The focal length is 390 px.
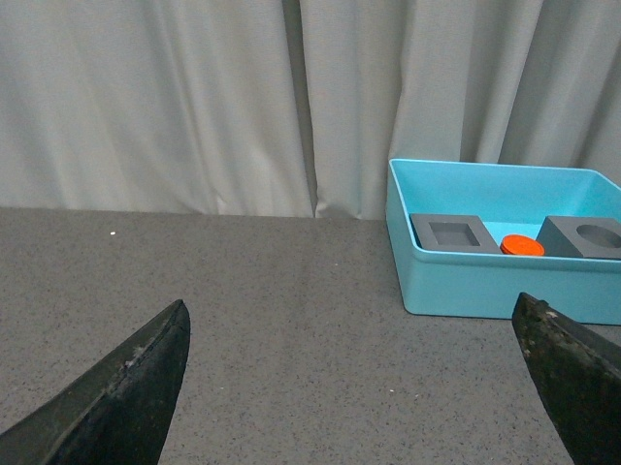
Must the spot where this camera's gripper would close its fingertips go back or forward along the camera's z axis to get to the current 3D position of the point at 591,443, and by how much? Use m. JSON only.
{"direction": "back", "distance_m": 0.026}

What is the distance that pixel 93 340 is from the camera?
42.5cm

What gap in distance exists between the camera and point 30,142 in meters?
0.60

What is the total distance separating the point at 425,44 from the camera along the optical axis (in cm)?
49.5

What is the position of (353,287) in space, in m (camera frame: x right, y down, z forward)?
(0.058, 0.065, 0.511)

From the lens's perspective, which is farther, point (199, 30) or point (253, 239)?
point (253, 239)

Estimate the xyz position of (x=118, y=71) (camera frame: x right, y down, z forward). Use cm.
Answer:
(-26.4, -23.2, 53.1)

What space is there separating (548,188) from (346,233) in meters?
0.33

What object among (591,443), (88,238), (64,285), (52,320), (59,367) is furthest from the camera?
(88,238)

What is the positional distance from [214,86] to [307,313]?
0.34 metres

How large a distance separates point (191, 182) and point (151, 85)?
0.507ft

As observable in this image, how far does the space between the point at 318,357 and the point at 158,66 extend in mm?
448

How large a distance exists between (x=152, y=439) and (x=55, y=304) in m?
0.48

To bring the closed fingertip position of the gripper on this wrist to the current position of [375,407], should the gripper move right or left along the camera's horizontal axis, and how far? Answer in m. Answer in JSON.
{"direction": "right", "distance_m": 0.052}

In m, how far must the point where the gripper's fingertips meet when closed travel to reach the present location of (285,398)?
0.31

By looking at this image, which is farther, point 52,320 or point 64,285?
point 64,285

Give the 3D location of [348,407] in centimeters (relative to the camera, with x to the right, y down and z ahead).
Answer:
(3.7, 16.1, 36.7)

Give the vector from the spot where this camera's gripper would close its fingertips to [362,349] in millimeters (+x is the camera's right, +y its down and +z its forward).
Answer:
(47, 104, 323)

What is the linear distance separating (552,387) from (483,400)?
0.34 metres

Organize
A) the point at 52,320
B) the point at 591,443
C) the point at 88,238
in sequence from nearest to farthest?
the point at 591,443 → the point at 52,320 → the point at 88,238

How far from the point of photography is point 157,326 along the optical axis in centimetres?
8.4

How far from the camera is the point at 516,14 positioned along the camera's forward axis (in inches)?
19.09

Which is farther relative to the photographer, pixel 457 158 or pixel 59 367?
pixel 457 158

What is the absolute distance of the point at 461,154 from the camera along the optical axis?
0.61 m

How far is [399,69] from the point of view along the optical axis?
539 millimetres

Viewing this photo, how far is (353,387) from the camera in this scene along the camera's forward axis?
1.264ft

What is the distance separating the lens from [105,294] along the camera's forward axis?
1.597ft
